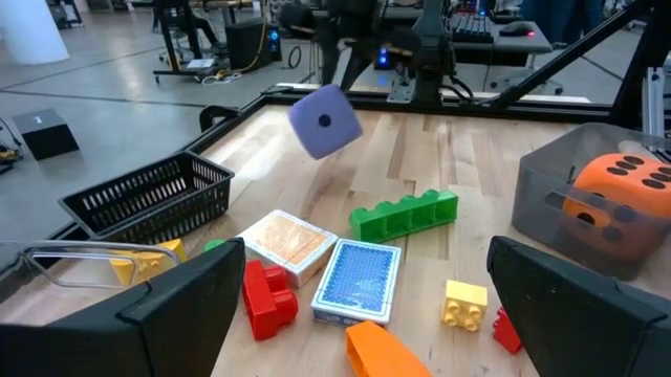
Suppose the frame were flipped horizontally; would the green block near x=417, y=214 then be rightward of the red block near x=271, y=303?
No.
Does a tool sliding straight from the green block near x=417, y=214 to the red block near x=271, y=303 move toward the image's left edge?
Yes.
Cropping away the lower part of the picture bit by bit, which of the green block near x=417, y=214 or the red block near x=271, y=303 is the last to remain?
The green block.
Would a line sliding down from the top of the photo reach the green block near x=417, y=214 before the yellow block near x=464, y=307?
Yes.
